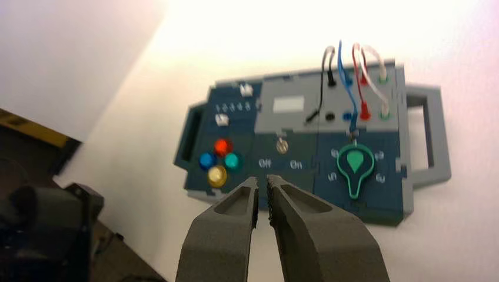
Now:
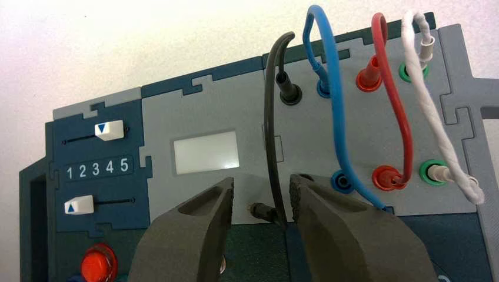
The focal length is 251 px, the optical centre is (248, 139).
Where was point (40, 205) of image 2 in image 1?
[196, 122]
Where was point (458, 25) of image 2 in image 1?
[403, 66]
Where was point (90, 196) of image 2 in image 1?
[228, 116]
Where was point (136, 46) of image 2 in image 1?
[252, 69]
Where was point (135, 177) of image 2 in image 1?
[252, 112]
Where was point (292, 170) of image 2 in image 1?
[326, 110]
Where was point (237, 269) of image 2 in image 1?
[292, 150]
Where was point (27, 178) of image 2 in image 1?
[193, 108]
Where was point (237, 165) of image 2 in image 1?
[302, 110]
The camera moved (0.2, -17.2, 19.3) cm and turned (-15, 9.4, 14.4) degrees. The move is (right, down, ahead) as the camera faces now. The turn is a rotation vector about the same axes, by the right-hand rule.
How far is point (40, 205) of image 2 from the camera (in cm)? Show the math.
Same point in image 1: (196, 122)
Lens distortion: small
Corrected for the turn = (196, 122) rotated by (15, -9.4, -14.4) degrees = (136, 72)
Disparity in y = 72 - 205 = -133 px
Pixels from centre = 72 - 139 = -67 px
Depth = (focal length · move down - pixels from centre · move ahead) / disparity = (251 · (-17.2) - (-67) · 19.3) / (-133) = (-4317.2 - (-1293.1)) / (-133) = -3024.1 / (-133) = 22.7 cm
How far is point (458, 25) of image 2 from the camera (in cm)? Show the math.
Same point in image 1: (403, 66)
Lens distortion: small
Corrected for the turn = (403, 66) rotated by (15, -9.4, -14.4) degrees = (336, -38)
Disparity in x = 336 - 458 = -122 px
Pixels from centre = 336 - 248 = 88 px
Depth = (focal length · move right - pixels from centre · move ahead) / disparity = (251 · 0.2 - 88 · 19.3) / (-122) = (50.2 - 1698.4) / (-122) = -1648.2 / (-122) = 13.5 cm
